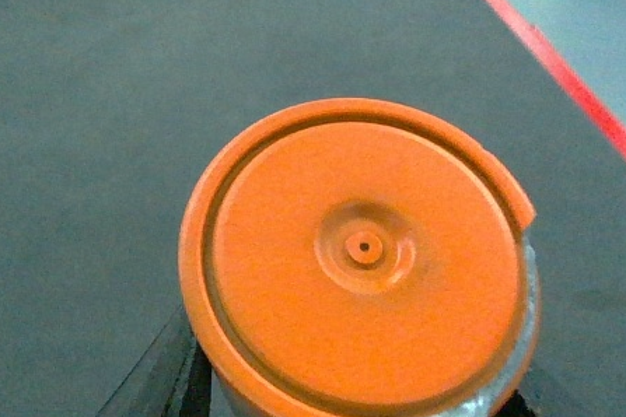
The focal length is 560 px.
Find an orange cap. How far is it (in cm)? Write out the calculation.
Location: (353, 263)
Edge pixels: (183, 230), (525, 315)
Apparent size = √((525 - 183)² + (315 - 230)²) = 352 px
Physical size ≈ 4.2 cm
Distance from the camera = focal length · physical size / apparent size = 560 · 4.2 / 352 = 6.7 cm
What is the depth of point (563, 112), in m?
0.586
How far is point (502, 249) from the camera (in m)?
0.067
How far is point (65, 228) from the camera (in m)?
0.440
